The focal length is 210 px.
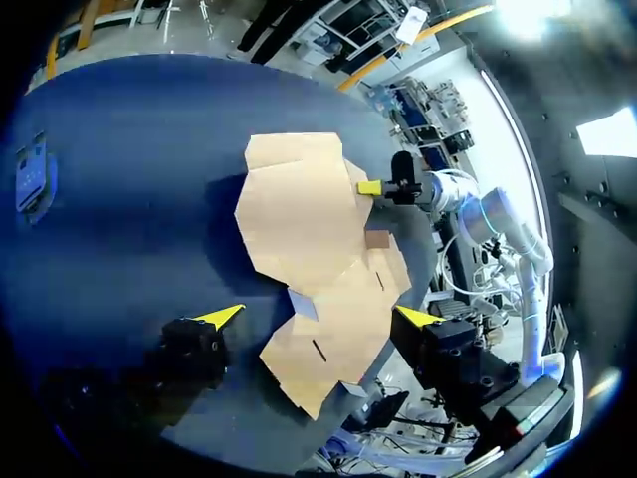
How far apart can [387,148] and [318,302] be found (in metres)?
0.591

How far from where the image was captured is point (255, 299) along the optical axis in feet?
0.720

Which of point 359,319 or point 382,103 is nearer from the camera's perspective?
point 359,319

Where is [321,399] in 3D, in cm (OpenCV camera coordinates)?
(0.2, 23.0, 22.6)

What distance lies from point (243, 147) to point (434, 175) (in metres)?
0.399

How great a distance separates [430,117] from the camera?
3.434 meters

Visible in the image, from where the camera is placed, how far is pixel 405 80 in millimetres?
3328

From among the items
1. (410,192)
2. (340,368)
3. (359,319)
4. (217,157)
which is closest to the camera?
(217,157)

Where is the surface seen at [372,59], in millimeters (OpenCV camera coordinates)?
(949, -3160, 2735)

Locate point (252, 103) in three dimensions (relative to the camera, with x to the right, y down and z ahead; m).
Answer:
(-0.114, -0.221, 0.292)

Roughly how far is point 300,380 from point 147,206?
266 mm

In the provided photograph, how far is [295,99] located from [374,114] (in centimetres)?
45.8

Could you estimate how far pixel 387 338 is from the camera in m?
0.363

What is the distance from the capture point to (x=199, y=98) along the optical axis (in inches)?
8.81

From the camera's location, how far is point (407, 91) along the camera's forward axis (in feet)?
11.152

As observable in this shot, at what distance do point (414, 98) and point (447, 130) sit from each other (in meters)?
1.036

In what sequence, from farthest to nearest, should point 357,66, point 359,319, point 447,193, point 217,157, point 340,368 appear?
point 357,66 > point 447,193 > point 359,319 > point 340,368 > point 217,157

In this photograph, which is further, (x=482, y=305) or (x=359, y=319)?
(x=482, y=305)

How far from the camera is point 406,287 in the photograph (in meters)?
0.431

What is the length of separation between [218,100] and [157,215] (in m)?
0.203

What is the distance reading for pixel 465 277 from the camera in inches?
46.95

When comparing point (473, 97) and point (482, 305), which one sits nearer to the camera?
point (482, 305)

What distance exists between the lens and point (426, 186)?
38.4 cm
